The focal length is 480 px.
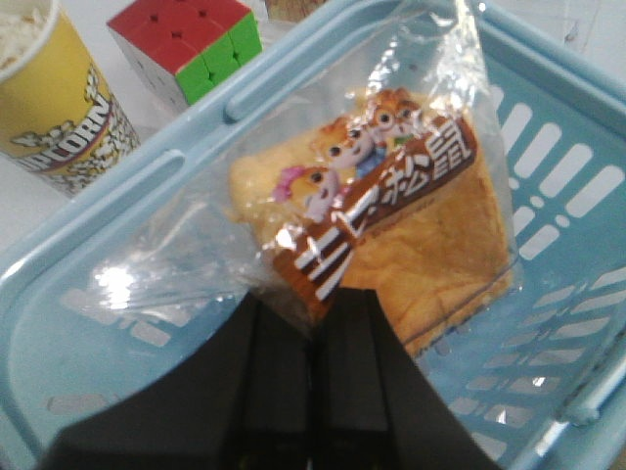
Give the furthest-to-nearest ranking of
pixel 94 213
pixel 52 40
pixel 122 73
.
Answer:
1. pixel 122 73
2. pixel 52 40
3. pixel 94 213

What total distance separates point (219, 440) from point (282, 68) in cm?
22.2

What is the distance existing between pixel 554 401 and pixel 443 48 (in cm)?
15.0

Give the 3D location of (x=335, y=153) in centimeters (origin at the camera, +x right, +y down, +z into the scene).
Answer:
(0.5, -1.4, 11.2)

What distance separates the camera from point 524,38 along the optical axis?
24.9 centimetres

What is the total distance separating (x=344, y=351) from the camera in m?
0.089

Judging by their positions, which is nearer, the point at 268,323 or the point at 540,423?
the point at 268,323

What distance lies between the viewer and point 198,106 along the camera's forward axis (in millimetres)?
242

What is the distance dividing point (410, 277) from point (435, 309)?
0.62 inches

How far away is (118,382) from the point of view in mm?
285

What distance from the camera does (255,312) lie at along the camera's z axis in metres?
0.100

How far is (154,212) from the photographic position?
0.246 m

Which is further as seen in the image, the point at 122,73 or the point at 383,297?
the point at 122,73

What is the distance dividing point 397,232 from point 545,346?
186 millimetres

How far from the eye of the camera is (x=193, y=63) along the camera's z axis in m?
0.374

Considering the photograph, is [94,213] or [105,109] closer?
[94,213]

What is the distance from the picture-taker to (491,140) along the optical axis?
0.448 ft

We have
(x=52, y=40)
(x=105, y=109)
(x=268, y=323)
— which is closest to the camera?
(x=268, y=323)

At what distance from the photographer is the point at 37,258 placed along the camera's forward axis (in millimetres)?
217

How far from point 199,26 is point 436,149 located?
0.322 meters

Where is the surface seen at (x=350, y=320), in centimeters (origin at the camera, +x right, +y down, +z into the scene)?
(0.8, 2.2, 9.9)

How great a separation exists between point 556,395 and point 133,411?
0.189 meters

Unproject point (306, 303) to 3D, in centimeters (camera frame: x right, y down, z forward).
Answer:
(-0.2, 1.9, 10.1)
